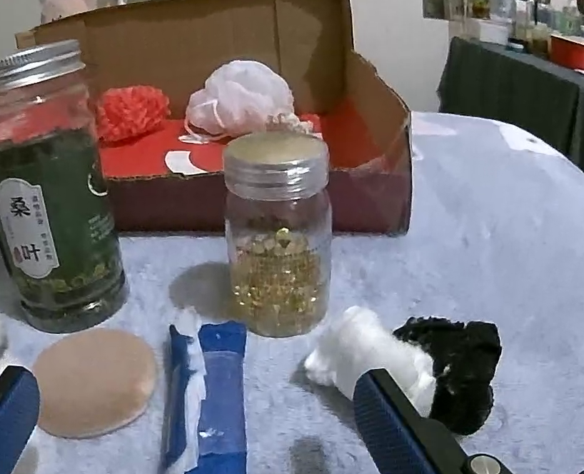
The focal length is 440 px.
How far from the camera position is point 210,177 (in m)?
0.225

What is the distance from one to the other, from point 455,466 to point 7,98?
0.173 meters

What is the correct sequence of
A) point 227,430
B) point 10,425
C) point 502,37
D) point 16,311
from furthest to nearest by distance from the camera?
point 502,37
point 16,311
point 227,430
point 10,425

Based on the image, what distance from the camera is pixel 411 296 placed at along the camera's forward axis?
20.7 cm

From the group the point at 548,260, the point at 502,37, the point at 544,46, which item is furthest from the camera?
the point at 502,37

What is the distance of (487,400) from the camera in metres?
0.128

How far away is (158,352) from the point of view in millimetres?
172

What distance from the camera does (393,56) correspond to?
1265 mm

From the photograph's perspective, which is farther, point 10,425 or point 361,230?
point 361,230

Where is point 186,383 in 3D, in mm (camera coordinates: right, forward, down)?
(-35, 141, 50)

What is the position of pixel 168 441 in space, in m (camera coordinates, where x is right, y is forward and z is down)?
(-0.040, 0.136, 0.071)

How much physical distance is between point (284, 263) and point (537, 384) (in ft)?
0.392

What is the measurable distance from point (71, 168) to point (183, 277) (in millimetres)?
85

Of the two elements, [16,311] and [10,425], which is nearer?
[10,425]

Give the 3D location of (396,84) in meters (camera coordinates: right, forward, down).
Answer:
(0.345, 1.311, -0.472)

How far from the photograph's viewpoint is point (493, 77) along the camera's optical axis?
98.5cm

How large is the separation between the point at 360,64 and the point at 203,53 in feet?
0.605

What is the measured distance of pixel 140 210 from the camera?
9.48 inches

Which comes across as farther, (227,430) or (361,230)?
(361,230)

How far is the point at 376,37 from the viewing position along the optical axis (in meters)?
1.236

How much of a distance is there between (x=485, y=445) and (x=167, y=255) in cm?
18.3

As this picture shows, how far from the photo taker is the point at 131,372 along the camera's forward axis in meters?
0.151

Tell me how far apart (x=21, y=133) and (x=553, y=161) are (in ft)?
1.433
